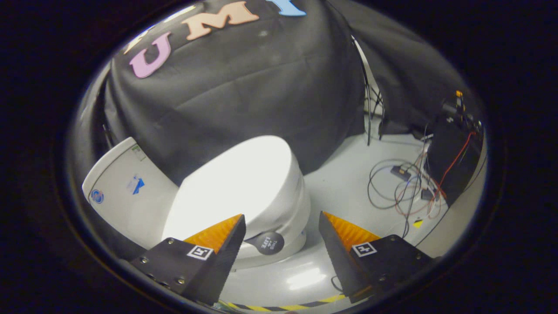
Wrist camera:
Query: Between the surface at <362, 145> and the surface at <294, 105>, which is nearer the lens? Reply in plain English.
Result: The surface at <294, 105> sits closer.
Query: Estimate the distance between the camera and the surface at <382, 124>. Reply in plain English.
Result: The camera is 828 mm from the surface at <382, 124>.
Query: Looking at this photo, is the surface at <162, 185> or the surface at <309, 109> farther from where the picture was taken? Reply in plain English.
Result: I'd go with the surface at <309, 109>.
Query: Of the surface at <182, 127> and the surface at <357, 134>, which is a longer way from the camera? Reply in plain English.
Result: The surface at <357, 134> is the more distant one.
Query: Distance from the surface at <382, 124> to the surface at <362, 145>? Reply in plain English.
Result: ~281 mm
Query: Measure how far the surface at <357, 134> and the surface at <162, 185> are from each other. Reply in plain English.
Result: 1206 mm
